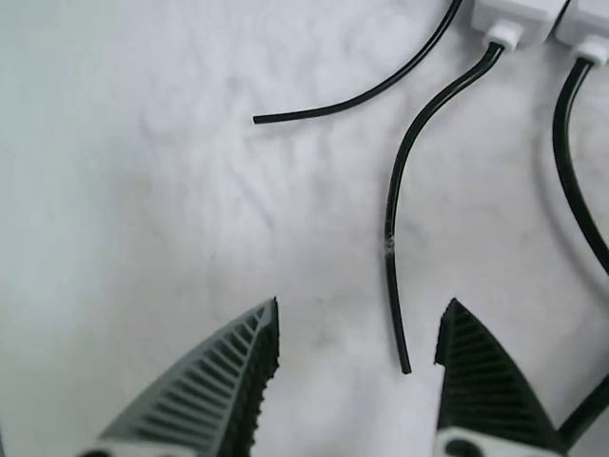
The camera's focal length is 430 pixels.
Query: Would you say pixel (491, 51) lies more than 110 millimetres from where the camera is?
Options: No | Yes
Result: Yes
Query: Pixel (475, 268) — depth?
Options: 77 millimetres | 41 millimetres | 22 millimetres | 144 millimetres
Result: 144 millimetres
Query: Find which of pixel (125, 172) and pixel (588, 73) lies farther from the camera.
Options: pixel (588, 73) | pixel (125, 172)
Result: pixel (125, 172)
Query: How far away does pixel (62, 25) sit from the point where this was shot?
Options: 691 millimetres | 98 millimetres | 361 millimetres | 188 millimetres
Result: 188 millimetres
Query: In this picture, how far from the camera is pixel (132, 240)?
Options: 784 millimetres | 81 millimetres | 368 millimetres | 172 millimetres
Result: 172 millimetres
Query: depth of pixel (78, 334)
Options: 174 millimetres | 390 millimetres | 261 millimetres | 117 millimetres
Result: 174 millimetres
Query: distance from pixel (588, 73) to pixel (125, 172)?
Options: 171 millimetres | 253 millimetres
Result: 171 millimetres
